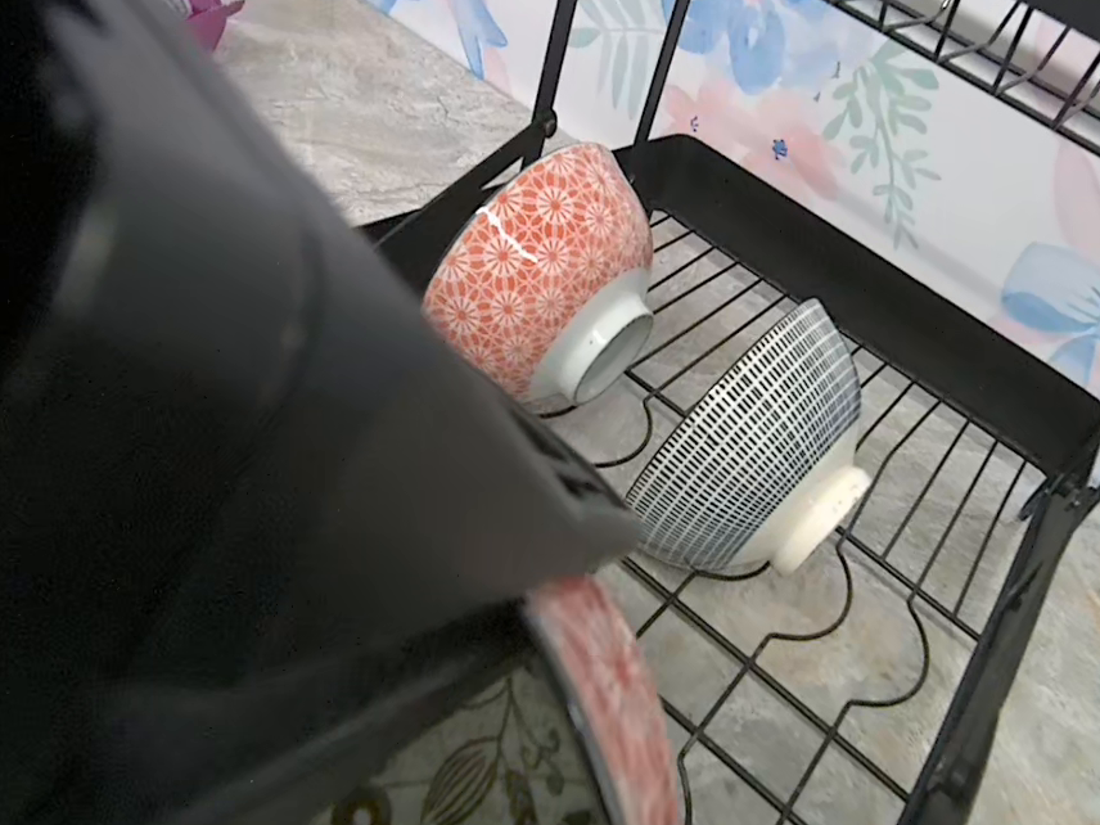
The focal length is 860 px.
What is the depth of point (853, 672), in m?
0.361
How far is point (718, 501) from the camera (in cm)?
29.7
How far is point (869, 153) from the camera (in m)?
0.570
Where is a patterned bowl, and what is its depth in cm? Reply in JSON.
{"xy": [747, 487], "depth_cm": 29.6}
